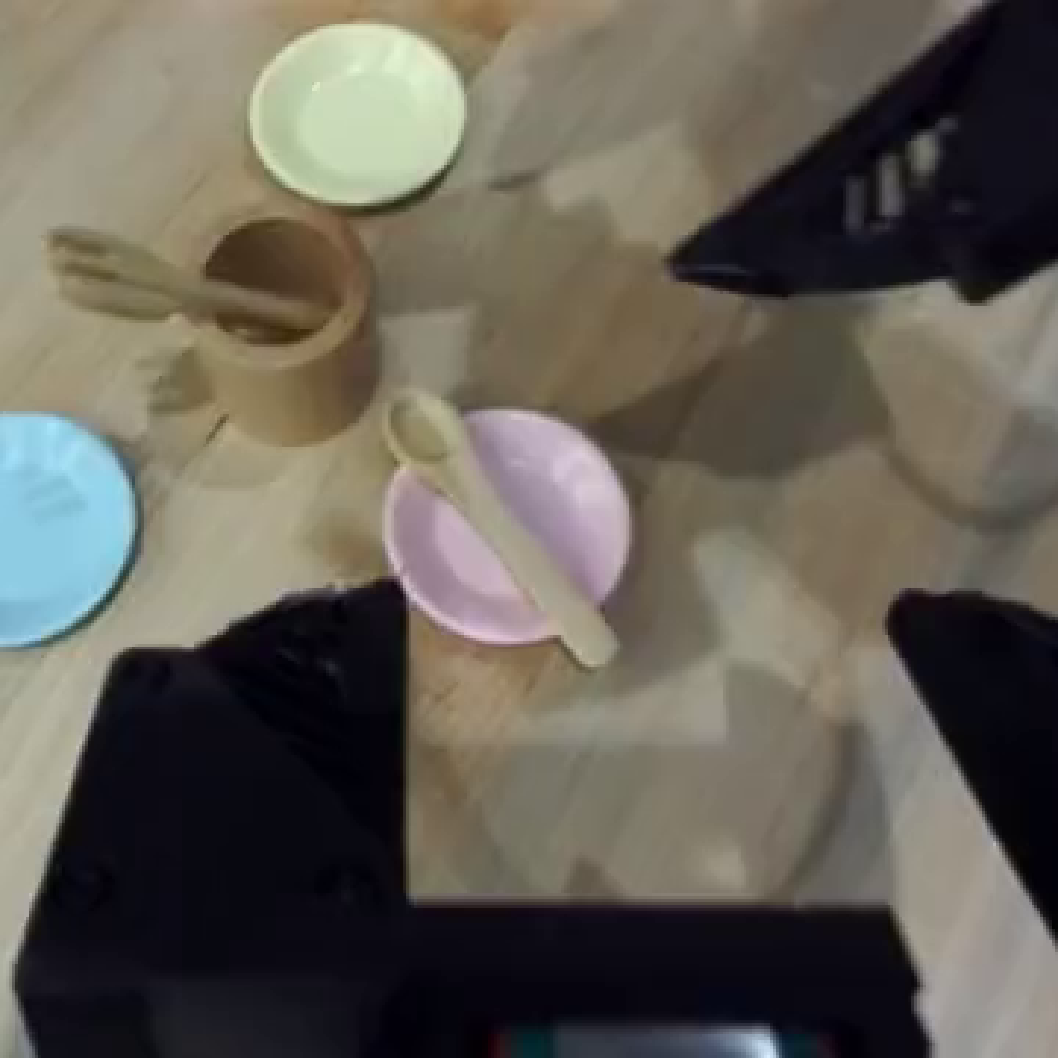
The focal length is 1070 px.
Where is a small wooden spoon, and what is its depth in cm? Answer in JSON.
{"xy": [498, 524], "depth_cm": 34.1}
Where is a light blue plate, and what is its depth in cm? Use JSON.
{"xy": [13, 524], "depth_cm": 35.2}
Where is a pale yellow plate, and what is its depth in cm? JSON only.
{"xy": [362, 116], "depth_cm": 40.1}
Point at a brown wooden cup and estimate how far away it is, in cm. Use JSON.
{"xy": [286, 330], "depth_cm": 34.6}
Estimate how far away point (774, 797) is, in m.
0.326
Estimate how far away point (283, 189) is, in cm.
39.6
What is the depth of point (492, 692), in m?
0.337
